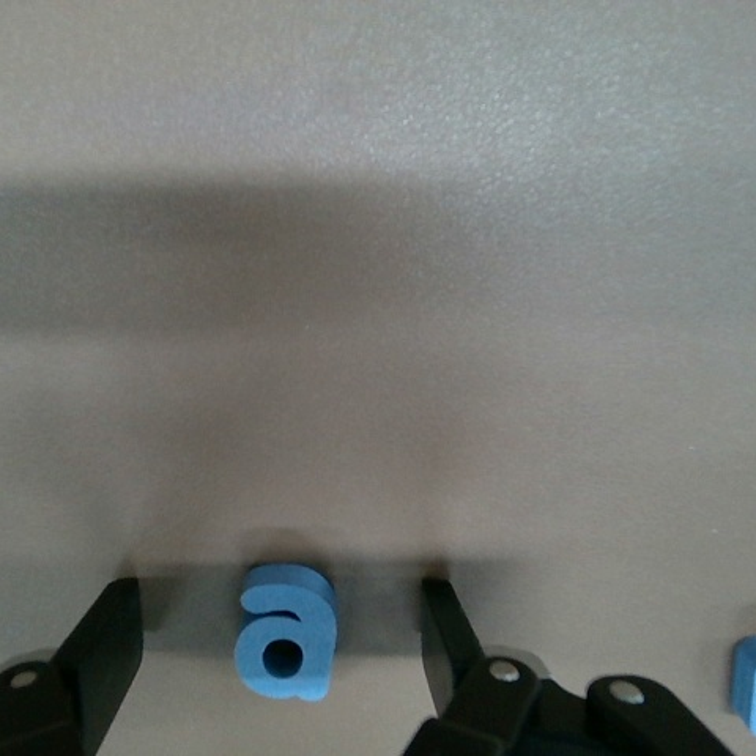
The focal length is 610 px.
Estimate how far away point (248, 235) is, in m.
0.123
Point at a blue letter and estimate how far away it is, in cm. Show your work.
Position in the image: (285, 649)
Endpoints: (279, 698), (295, 564)
Size in the image = sqrt((295 - 279)^2 + (698 - 564)^2) = 135 px
True size: about 3.4 cm
Distance from the camera = focal length * true size / size in the image = 610 * 3.4 / 135 = 15.4 cm
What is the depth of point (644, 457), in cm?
13.6
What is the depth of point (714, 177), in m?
0.118
